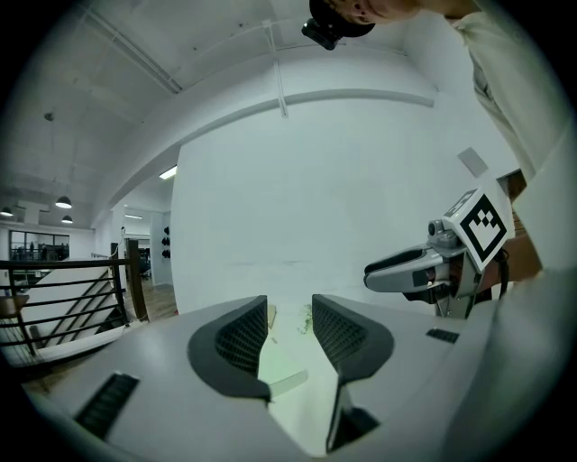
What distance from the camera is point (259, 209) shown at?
798mm

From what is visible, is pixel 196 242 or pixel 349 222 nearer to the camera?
pixel 349 222

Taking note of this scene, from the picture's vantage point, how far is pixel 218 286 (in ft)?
2.614

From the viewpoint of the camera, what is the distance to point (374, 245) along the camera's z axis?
62.7 centimetres

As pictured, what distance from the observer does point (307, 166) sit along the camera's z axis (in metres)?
0.765

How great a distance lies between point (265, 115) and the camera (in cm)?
91.0

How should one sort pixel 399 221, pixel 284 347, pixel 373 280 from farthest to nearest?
1. pixel 399 221
2. pixel 284 347
3. pixel 373 280

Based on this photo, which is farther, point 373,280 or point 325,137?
point 325,137

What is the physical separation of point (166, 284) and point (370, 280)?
5.790 metres

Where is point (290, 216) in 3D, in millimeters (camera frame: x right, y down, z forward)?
(12, -78, 749)

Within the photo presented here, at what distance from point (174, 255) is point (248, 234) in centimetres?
75.6

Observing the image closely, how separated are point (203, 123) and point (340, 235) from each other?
5.308ft

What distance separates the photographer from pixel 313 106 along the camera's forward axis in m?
0.822

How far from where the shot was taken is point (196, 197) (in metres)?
0.951

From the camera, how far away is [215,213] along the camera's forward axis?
2.873 ft

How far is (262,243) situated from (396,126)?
1.205 meters

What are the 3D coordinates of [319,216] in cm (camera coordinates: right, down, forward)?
(16.6, -7.5, 71.2)

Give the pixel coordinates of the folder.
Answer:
(291, 372)
